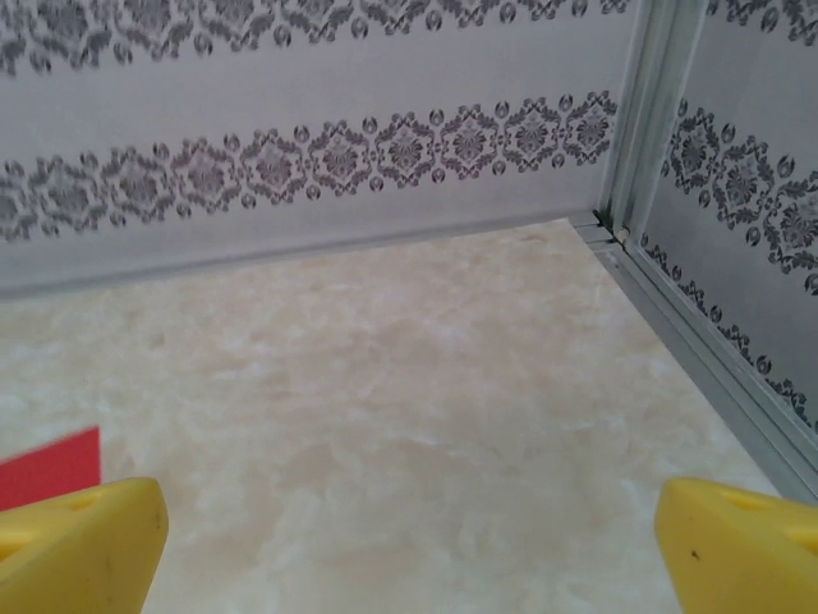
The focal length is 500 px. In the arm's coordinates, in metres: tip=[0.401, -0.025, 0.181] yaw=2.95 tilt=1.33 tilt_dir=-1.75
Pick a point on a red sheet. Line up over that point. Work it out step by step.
Red sheet: pixel (50, 470)
Spot straight below the gripper: below the image
Offset right in the image: about -0.220 m
Offset up in the image: about 0.121 m
Image right, in the arm's axes = (cos(yaw), sin(yaw)) = (cos(2.95), sin(2.95)) = (-0.982, 0.190)
Image up, in the arm's axes = (-sin(yaw), cos(yaw)) = (-0.190, -0.982)
Move = offset right * image right + offset up * image up = -0.220 * (-0.982, 0.190) + 0.121 * (-0.190, -0.982) = (0.193, -0.161) m
New position = tip + move = (0.401, -0.025) + (0.193, -0.161) = (0.594, -0.186) m
Distance to move = sqrt(0.193^2 + (-0.161)^2) = 0.251 m
Lined up before moving (within 0.02 m)? 0.251 >= 0.02, so no
